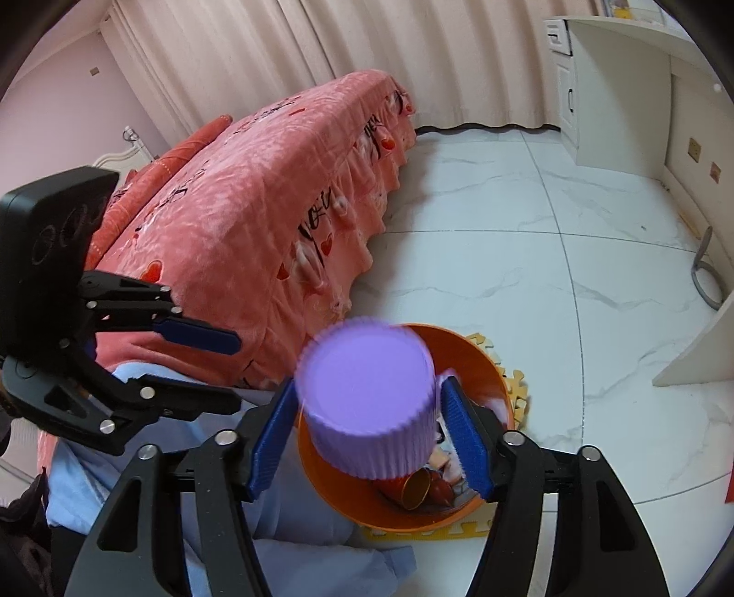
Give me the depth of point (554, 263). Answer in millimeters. It's roughly 690 millimeters from the lens.
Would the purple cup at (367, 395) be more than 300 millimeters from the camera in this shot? No.
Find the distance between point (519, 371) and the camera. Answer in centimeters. 52.4 centimeters or so.
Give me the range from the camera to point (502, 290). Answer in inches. 27.8 inches or so.
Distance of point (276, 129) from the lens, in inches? Depth: 20.9 inches.
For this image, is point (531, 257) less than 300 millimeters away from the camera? No.
